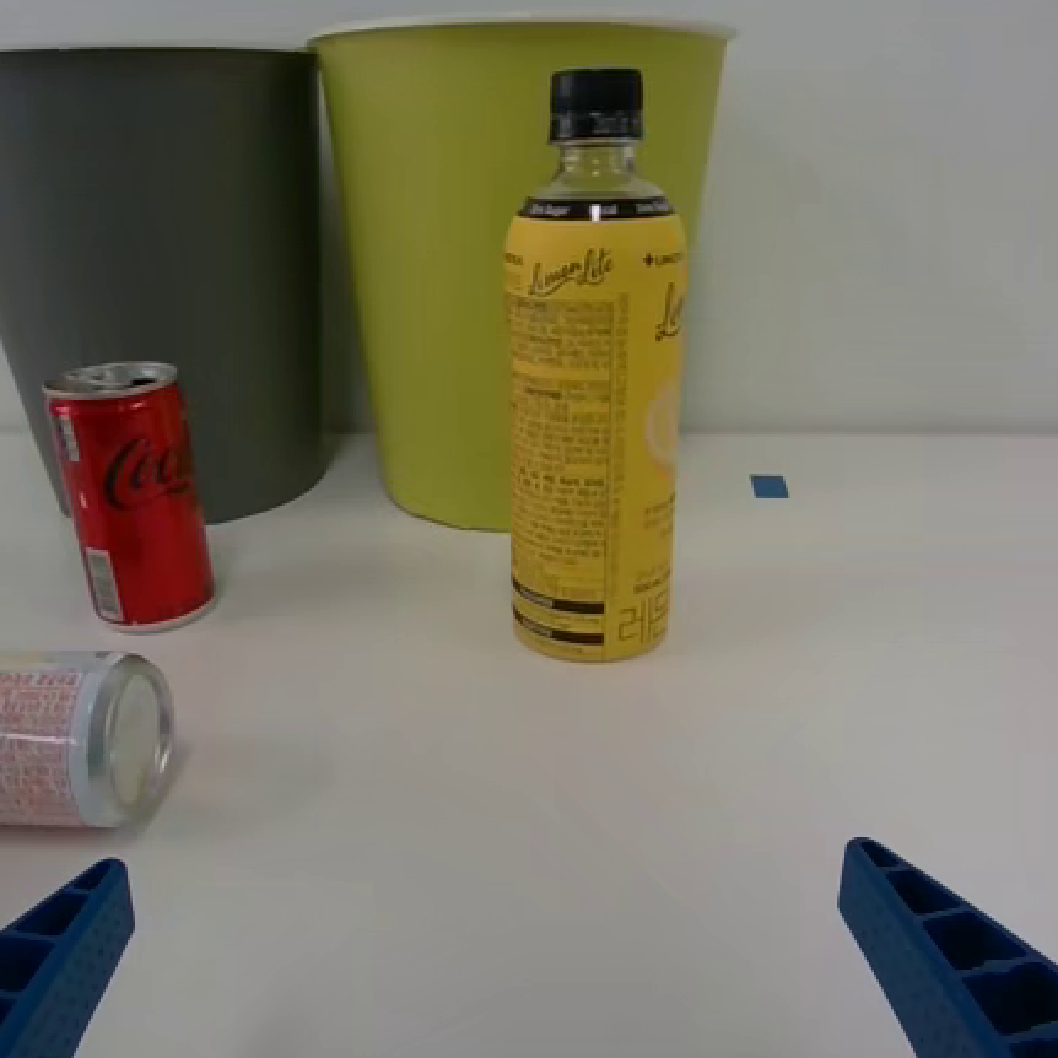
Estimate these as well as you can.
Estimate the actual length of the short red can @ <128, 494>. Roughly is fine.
11cm

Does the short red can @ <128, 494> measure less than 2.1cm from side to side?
No

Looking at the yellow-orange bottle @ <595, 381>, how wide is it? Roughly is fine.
6cm

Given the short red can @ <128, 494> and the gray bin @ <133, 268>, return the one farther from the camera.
The gray bin

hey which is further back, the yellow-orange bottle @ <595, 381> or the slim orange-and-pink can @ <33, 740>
The yellow-orange bottle

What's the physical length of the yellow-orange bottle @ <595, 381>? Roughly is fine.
19cm

